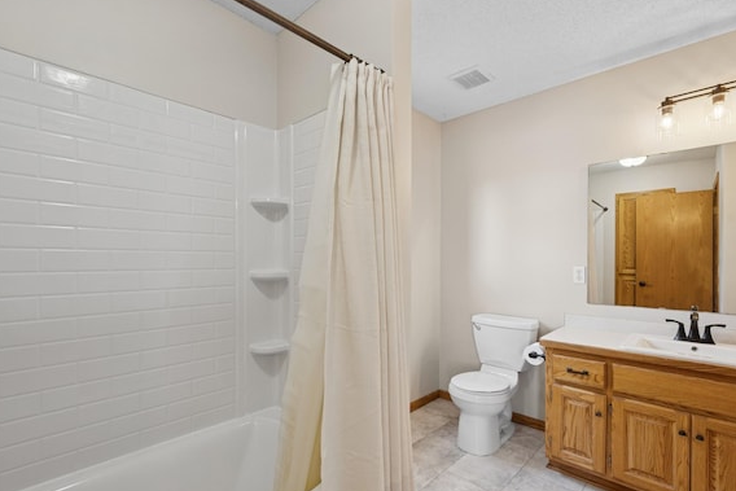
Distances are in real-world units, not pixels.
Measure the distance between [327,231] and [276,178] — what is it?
901 millimetres

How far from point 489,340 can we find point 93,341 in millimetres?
2434

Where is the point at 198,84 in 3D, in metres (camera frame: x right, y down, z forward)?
(-0.82, -0.77, 1.70)

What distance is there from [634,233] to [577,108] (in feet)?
3.21

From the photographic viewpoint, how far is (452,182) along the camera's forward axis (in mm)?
3219

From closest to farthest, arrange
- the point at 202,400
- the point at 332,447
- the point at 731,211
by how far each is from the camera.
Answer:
1. the point at 332,447
2. the point at 202,400
3. the point at 731,211

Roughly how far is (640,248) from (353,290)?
85.2 inches

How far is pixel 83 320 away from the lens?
135cm

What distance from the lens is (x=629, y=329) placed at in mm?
2245

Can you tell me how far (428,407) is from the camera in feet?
9.96

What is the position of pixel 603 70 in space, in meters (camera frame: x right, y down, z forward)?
(1.60, -1.19, 2.42)

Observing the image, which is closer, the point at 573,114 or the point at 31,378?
the point at 31,378

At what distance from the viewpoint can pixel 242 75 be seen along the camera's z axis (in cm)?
187

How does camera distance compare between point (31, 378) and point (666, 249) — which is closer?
point (31, 378)

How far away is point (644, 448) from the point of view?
5.81 feet

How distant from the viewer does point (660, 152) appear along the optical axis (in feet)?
7.25

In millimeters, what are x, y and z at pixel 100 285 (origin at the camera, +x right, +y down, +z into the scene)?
(-1082, 165, 1394)

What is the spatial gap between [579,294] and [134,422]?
2.74 m

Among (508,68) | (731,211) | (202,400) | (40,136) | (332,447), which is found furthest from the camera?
(508,68)

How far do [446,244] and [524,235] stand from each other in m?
0.70

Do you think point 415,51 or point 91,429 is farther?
point 415,51

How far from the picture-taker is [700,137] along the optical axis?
2.09m

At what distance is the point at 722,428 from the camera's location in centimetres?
158
